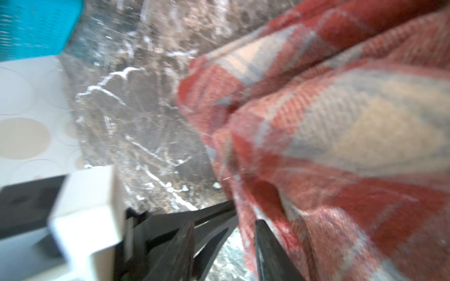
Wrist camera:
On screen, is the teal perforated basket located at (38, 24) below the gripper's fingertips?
No.
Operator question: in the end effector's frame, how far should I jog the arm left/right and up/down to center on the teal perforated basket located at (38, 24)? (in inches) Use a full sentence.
Shift 11.3 in left and 5.0 in up.
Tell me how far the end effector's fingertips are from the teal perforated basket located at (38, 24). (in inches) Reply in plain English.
Distance from the fingertips to the teal perforated basket located at (38, 24): 15.5 in.
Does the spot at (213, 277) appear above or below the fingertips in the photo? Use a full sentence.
The spot at (213, 277) appears below the fingertips in the photo.
